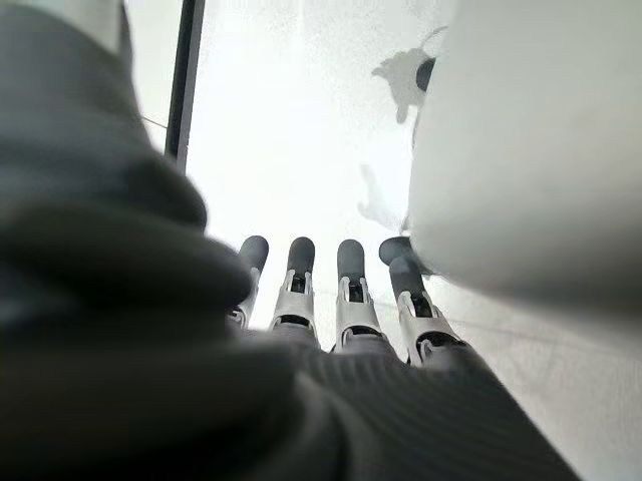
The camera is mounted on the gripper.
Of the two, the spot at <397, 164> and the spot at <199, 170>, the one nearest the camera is the spot at <397, 164>.
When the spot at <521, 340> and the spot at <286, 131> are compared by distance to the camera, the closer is the spot at <521, 340>.
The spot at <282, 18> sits 58.4 centimetres from the camera.
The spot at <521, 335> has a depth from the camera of 46.0 centimetres.
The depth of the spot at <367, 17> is 54.9 centimetres.
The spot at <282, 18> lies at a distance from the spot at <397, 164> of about 37.5 centimetres.
